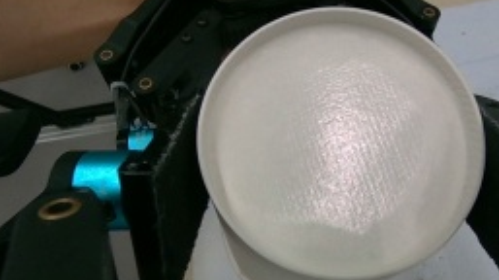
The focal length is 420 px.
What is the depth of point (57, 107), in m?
1.699
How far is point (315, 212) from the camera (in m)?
0.088
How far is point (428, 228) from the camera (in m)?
0.087
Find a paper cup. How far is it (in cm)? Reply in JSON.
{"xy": [342, 133], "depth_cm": 9.3}
